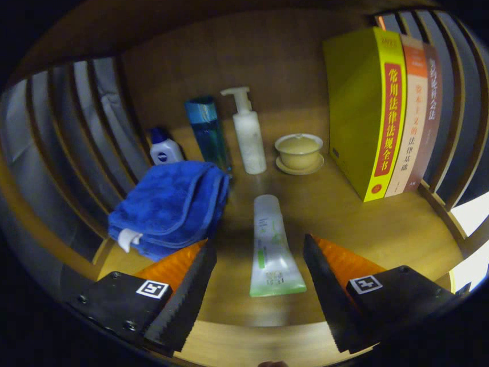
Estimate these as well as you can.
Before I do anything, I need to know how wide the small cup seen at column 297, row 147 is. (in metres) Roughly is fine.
About 0.07 metres.
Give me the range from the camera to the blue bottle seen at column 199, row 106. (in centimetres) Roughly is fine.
About 28 centimetres.
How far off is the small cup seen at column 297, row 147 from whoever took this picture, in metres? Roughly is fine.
About 0.31 metres.
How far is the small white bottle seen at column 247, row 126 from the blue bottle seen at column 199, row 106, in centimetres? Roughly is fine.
About 9 centimetres.
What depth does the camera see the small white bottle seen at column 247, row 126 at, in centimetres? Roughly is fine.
About 33 centimetres.
